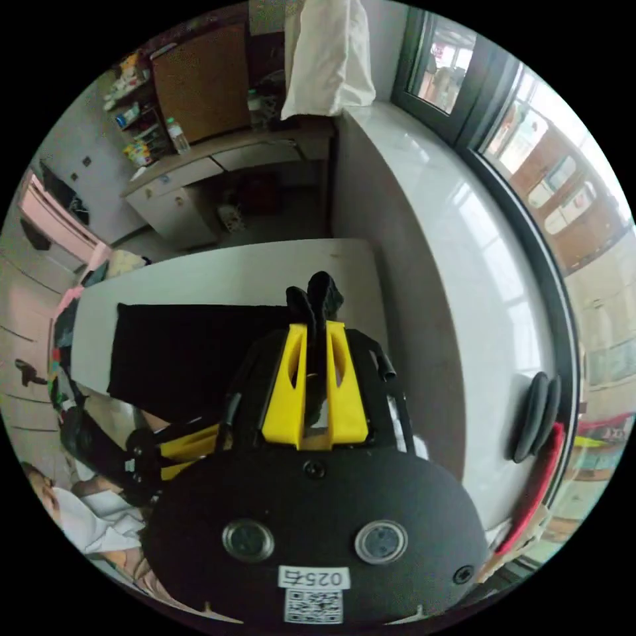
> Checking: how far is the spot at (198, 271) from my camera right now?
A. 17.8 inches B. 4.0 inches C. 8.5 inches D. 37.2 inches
A
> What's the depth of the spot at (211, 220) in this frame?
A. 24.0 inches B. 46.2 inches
B
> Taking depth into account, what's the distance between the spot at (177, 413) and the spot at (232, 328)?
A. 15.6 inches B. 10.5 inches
B
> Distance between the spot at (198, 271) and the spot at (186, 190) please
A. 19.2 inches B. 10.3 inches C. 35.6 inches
C
